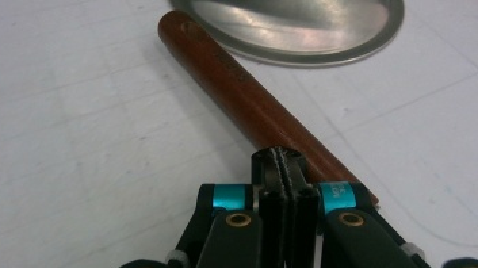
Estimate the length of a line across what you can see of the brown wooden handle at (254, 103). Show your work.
Actual span: about 1.6 cm
Opposite edges: (236, 123), (267, 91)
Apparent span = sqrt((267 - 236)^2 + (123 - 91)^2) = 45 px
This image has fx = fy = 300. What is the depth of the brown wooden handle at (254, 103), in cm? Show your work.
Depth = focal length * actual span / apparent span = 300 * 1.6 / 45 = 10.7 cm
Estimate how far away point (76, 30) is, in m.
0.149
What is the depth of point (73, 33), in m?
0.148
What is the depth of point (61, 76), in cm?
13.3
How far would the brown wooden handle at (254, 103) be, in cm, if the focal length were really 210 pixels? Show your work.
Depth = focal length * actual span / apparent span = 210 * 1.6 / 45 = 7.5 cm
